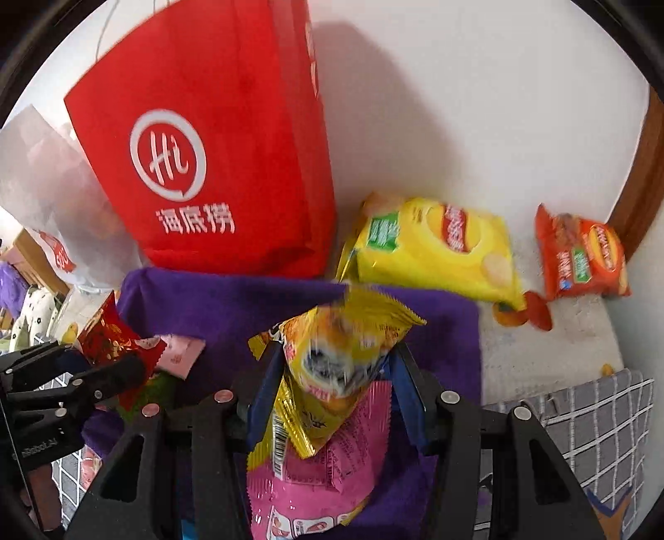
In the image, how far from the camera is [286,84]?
0.11 metres

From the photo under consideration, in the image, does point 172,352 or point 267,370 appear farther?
point 172,352

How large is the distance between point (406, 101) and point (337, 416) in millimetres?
265

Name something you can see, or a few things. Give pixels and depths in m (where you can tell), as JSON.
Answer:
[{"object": "pink packet", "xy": [324, 490], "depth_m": 0.092}, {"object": "yellow snack packet", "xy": [340, 353], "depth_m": 0.095}, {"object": "yellow chip bag", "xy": [432, 249], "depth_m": 0.219}, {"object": "orange-red chip bag", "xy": [581, 258]}, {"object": "checked grey cover", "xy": [594, 424]}, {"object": "red packet", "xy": [112, 337]}]

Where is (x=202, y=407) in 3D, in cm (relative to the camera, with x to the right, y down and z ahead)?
(-4.2, 3.9, 6.5)

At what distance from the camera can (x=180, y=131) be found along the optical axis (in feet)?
0.43

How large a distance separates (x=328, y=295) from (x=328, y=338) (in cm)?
11.4

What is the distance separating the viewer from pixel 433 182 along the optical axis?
0.26m

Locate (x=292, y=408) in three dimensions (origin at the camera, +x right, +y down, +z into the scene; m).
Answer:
(-0.020, 0.056, 0.104)

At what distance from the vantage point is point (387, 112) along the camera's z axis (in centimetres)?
21.2

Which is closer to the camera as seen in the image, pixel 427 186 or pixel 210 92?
pixel 210 92

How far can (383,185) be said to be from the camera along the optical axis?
0.904 feet

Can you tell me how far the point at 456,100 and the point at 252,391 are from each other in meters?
0.28

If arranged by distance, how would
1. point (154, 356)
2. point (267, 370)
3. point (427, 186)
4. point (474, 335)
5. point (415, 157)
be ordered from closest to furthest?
point (267, 370) < point (154, 356) < point (474, 335) < point (415, 157) < point (427, 186)

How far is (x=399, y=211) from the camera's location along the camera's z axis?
240mm

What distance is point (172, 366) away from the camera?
0.17m

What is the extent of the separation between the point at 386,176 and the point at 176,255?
0.25m

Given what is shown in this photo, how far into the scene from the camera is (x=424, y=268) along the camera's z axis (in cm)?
21.4
